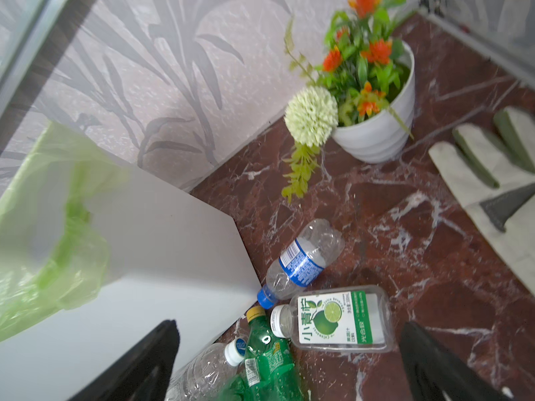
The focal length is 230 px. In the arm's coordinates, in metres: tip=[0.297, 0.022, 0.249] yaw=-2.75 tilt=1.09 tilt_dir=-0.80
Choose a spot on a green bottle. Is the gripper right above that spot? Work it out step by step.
Green bottle: at (272, 376)
Going straight down, the gripper lands at: (391, 331)
Gap right in the image ~ -0.159 m
Gap up in the image ~ -0.048 m
Image right, in the arm's axes = (cos(yaw), sin(yaw)) = (cos(-2.75), sin(-2.75)) = (-0.924, -0.382)
Image up, in the arm's axes = (-sin(yaw), cos(yaw)) = (0.382, -0.924)
Move = gap right * image right + gap up * image up = -0.159 * (-0.924, -0.382) + (-0.048) * (0.382, -0.924) = (0.129, 0.105) m
New position = tip + move = (0.297, 0.022) + (0.129, 0.105) = (0.426, 0.127) m
Length of the move = sqrt(0.129**2 + 0.105**2) = 0.166 m
Lined up (within 0.02 m)? 0.166 >= 0.02, so no
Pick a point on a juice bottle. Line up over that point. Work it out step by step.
Juice bottle: at (337, 319)
Going straight down, the gripper lands at: (391, 331)
Gap right in the image ~ -0.057 m
Gap up in the image ~ 0.013 m
Image right, in the arm's axes = (cos(yaw), sin(yaw)) = (cos(-2.75), sin(-2.75)) = (-0.924, -0.382)
Image up, in the arm's axes = (-sin(yaw), cos(yaw)) = (0.382, -0.924)
Move = gap right * image right + gap up * image up = -0.057 * (-0.924, -0.382) + 0.013 * (0.382, -0.924) = (0.058, 0.010) m
New position = tip + move = (0.297, 0.022) + (0.058, 0.010) = (0.355, 0.032) m
Length of the move = sqrt(0.058**2 + 0.010**2) = 0.059 m
Lined up before the move (within 0.02 m)? 0.059 >= 0.02, so no
